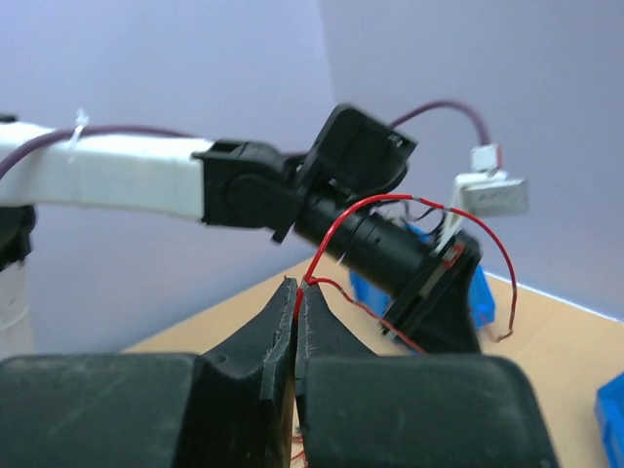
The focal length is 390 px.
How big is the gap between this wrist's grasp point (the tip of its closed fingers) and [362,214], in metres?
0.171

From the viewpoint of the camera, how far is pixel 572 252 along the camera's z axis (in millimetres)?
623

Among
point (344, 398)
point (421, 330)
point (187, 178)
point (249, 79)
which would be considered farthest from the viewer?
point (249, 79)

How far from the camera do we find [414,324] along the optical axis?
1.018 ft

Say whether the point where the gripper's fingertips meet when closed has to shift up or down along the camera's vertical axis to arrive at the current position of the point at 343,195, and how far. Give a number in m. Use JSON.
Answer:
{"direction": "up", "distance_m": 0.052}

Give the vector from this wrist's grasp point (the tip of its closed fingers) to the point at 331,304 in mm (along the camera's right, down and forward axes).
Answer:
(40, 113, 603)

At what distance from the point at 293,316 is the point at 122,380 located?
0.235 ft

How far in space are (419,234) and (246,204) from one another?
142mm

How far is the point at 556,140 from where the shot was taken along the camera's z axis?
580 millimetres

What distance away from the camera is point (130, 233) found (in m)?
0.726

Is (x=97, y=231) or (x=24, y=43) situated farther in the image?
(x=97, y=231)

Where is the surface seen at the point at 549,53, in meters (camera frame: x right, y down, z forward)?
(0.336, -0.262, 0.543)

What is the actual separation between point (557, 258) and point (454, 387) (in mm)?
738

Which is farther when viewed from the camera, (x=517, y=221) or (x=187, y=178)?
(x=517, y=221)

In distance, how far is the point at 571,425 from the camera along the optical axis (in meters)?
0.455

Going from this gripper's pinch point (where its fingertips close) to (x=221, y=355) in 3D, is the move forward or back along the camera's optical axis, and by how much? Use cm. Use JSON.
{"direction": "back", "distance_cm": 7.5}

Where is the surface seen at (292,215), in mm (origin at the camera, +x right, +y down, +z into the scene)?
(-17, -16, 298)

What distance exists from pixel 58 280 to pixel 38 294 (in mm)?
40

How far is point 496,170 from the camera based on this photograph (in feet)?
0.886

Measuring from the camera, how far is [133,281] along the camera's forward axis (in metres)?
0.754

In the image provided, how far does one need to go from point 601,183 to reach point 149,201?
1.981ft

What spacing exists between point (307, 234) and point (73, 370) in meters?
0.285

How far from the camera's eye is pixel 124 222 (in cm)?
71.5

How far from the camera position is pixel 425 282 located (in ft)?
0.960

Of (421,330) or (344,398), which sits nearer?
(344,398)

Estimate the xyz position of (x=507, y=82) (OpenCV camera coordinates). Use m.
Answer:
(0.307, -0.245, 0.605)

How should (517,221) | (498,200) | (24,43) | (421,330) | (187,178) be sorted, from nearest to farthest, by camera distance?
(498,200)
(187,178)
(421,330)
(24,43)
(517,221)
